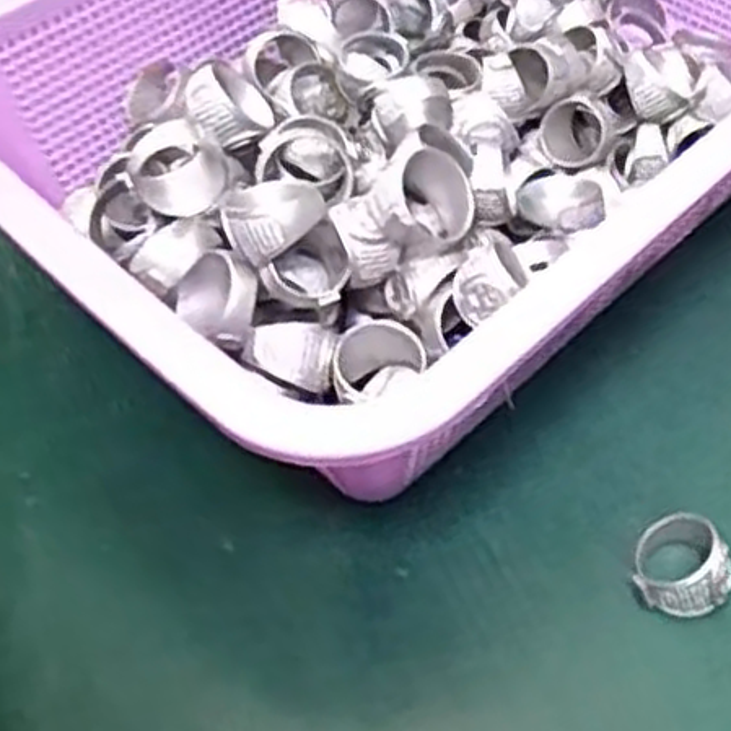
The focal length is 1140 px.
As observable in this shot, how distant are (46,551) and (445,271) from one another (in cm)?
13.8

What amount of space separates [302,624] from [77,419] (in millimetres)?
101

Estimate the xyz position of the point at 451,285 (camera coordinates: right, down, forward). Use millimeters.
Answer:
(24, -22, 311)

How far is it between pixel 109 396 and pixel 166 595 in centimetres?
7.3

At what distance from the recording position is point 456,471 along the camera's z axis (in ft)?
1.105

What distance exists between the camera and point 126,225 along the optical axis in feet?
1.204

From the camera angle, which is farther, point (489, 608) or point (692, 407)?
point (692, 407)

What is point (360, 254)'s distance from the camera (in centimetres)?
31.2

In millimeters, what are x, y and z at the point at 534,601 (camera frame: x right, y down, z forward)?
(46, 63, 313)

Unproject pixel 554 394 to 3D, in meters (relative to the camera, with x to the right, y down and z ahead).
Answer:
(0.058, 0.009, 0.349)

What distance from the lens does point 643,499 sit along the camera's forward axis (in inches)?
12.89

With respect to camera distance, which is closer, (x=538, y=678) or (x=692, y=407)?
(x=538, y=678)

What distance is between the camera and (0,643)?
0.324 meters

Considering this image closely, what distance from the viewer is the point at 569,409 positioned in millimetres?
346

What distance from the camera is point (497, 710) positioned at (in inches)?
11.68

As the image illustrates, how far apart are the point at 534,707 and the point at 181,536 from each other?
0.363 feet

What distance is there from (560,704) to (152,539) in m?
0.123

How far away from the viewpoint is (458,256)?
312 millimetres

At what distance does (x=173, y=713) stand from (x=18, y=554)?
0.220 ft

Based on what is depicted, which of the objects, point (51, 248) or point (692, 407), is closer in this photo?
point (51, 248)

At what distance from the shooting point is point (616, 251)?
0.910 ft
